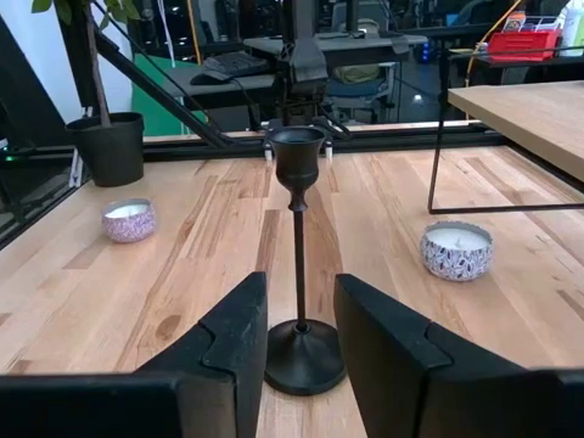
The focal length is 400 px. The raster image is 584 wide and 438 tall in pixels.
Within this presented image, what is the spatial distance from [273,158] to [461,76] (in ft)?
7.01

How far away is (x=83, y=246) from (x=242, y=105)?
753 mm

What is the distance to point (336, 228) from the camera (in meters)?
0.47

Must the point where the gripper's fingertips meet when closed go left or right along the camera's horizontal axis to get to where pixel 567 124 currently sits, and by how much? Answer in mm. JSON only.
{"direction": "right", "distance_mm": 187}

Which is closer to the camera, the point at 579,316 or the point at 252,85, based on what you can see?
the point at 579,316

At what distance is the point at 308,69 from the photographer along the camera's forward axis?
0.65 m

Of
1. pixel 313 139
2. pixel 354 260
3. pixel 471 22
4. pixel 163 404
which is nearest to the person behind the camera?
pixel 163 404

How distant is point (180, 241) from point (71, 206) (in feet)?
0.75

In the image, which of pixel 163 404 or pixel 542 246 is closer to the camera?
pixel 163 404

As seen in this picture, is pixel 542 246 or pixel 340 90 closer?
pixel 542 246

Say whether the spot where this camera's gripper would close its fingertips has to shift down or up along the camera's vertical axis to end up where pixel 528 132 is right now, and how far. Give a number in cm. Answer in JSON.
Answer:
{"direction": "up", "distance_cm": 7.8}

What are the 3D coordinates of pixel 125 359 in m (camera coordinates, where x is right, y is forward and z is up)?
(-0.129, 0.298, -0.109)

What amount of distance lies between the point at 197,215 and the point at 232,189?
0.09 m

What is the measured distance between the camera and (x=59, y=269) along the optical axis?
16.35 inches

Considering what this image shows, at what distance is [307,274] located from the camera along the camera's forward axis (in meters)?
0.39

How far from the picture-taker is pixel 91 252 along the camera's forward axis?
17.49 inches

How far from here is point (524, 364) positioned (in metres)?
0.28

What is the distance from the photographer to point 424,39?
1176 millimetres

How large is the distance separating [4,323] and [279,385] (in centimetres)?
26.2

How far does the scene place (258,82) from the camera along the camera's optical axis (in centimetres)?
113.0

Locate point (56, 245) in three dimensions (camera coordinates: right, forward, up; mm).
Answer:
(-288, 466, -32)

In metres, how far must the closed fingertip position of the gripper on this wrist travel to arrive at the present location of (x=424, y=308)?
0.26

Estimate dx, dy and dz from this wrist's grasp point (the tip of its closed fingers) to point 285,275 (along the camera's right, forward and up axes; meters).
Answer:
(-0.012, 0.280, -0.037)

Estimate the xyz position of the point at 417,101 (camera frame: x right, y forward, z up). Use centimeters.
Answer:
(105.2, 337.2, 98.6)

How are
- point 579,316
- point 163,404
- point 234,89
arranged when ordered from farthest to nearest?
point 234,89
point 579,316
point 163,404

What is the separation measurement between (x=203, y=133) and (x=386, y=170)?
33.3 centimetres

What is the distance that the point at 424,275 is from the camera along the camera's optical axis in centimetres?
38.0
